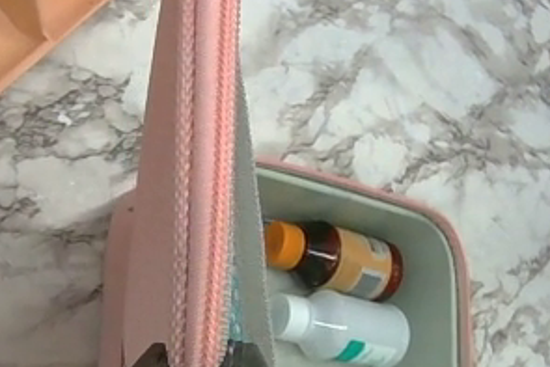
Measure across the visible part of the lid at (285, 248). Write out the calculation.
Actual size ≈ 2.9 cm
Endpoints: (285, 222), (285, 269)
Size in the image = 269 - 222 = 47 px
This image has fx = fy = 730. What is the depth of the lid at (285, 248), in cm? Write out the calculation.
Distance = focal length · actual size / size in the image = 730 · 2.9 / 47 = 45.0 cm
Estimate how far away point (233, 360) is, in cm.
12.9
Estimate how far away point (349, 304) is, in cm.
47.1
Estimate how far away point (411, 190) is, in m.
0.597
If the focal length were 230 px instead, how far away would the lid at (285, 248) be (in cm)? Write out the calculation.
Distance = focal length · actual size / size in the image = 230 · 2.9 / 47 = 14.2 cm
